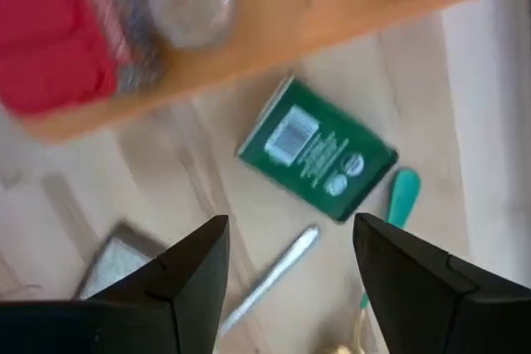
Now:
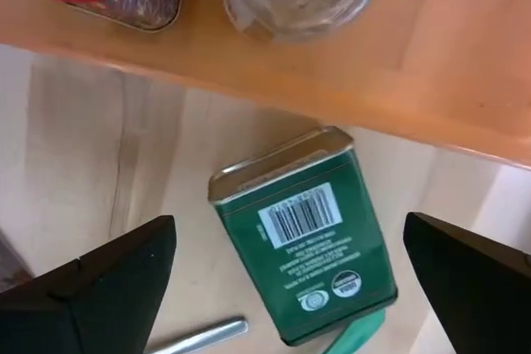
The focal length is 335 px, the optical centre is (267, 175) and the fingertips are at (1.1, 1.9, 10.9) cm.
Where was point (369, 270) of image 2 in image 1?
[362, 146]
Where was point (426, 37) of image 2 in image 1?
out of view
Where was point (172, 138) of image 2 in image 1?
[202, 135]
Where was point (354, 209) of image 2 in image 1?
[321, 111]
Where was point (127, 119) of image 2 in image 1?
[173, 138]
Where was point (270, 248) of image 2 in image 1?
[286, 166]
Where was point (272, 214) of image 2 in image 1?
[273, 144]
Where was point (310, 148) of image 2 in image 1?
[276, 91]
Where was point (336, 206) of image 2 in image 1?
[308, 117]
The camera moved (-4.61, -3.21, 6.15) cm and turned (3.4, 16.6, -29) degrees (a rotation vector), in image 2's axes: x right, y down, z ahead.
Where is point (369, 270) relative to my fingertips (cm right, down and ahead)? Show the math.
In image 1: (362, 146)
Lens distortion: small
Without the rotation = (362, 146) rotated by (-3.4, -16.6, 29) degrees = (264, 190)
Parallax in x = 264 - 369 = -105 px
Pixels from centre = 264 - 267 = -3 px
Depth = (focal length * move right - pixels from centre * move ahead) / parallax = (335 * (-4.61) - (-3) * 6.15) / (-105) = (-1544.35 - (-18.45)) / (-105) = -1525.9 / (-105) = 14.5 cm
Right of the camera = (x - centre x) * depth / focal length = (369 - 267) * 14.5 / 335 = 4.4 cm
Down from the camera = (y - centre y) * depth / focal length = (270 - 175) * 14.5 / 335 = 4.1 cm
From the fingertips = (right, down, depth) - fingertips = (4.4, 4.1, 14.5) - (1.1, 1.9, 10.9) = (3.3, 2.2, 3.6) cm
Between the fingers? no
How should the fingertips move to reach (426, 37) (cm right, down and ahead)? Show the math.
In image 1: out of view, so can't triangulate
Depth by eye: about 14.6 cm
Right of the camera = (x - centre x) * depth / focal length = (426 - 267) * 14.6 / 335 = 6.9 cm
Down from the camera = (y - centre y) * depth / focal length = (37 - 175) * 14.6 / 335 = -6.0 cm
From the fingertips = (right, down, depth) - fingertips = (6.9, -6.0, 14.6) - (1.1, 1.9, 10.9) = (5.8, -7.9, 3.7) cm
Between the fingers? no
